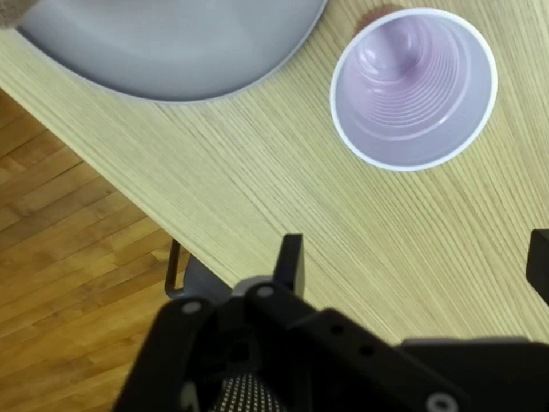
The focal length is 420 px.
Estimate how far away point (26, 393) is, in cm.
181.0
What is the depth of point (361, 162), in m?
0.389
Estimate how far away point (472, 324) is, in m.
0.521
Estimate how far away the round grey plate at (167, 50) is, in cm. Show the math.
True size ≈ 18.9 cm
Edge pixels: (42, 51), (295, 51)
Size in the image = 295 - 42 = 253 px
Distance = focal length * true size / size in the image = 420 * 18.9 / 253 = 31.4 cm
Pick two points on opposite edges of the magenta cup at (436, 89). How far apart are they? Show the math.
True size ≈ 9.1 cm
Edge pixels: (330, 89), (496, 89)
Size in the image = 496 - 330 = 166 px
